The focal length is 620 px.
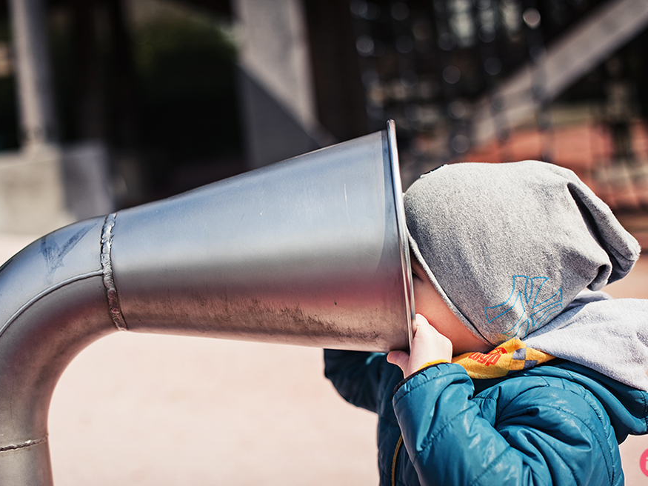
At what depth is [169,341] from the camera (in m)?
3.63

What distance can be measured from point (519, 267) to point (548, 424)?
0.26 meters

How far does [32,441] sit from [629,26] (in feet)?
19.4

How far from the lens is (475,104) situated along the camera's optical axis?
6.34m

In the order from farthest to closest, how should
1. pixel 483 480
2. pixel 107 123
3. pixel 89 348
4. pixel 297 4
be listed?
pixel 107 123 → pixel 297 4 → pixel 89 348 → pixel 483 480

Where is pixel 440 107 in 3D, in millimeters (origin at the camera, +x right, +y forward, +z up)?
(1600, 8505, 1860)

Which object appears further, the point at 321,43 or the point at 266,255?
the point at 321,43

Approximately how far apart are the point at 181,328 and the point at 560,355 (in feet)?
2.20

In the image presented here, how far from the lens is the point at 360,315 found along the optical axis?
98cm

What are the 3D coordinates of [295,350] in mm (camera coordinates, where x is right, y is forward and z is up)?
(-161, 3513, -615)

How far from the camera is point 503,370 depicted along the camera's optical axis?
1.11 meters

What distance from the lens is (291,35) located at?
545cm

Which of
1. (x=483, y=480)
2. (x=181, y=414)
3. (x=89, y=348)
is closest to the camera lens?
(x=483, y=480)

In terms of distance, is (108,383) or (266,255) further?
(108,383)

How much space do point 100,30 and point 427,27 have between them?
1357 cm

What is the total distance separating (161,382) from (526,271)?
2468 millimetres

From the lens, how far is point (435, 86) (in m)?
9.23

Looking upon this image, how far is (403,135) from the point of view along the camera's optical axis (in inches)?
321

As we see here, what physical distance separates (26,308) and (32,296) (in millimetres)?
23

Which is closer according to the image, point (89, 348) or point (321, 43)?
point (89, 348)

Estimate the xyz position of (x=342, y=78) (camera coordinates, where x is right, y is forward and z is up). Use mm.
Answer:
(233, 7775, 2079)

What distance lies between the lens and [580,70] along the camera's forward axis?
18.8ft

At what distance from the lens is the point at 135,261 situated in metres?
1.01
